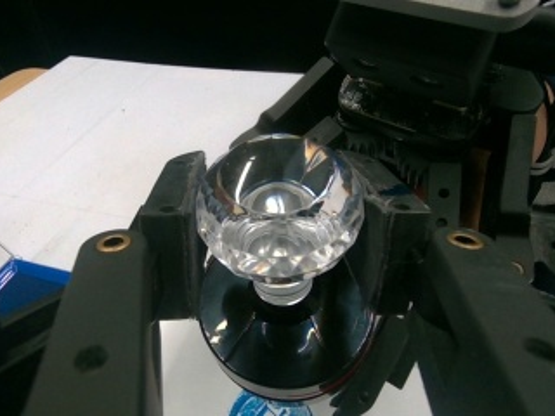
> How far into the scene is point (500,189), counting from the camera? (Unit: inches) Leave out the unit.
4.8
> How far into the scene is point (455,97), counting from the camera? (Unit: inches) Leave out the unit.
4.8
> How far into the scene is point (528,85), counting from the camera? (Unit: inches) Leave out the unit.
5.4
> How far into the scene is point (486,193), counting from the camera? (Unit: inches) Leave out the unit.
5.3
> How far into the scene is point (339,77), counting from the camera? (Unit: inches) Leave out the unit.
6.4
> How far into the scene is point (4,328), counting from the camera? (Unit: inches) Leave out the unit.
2.4
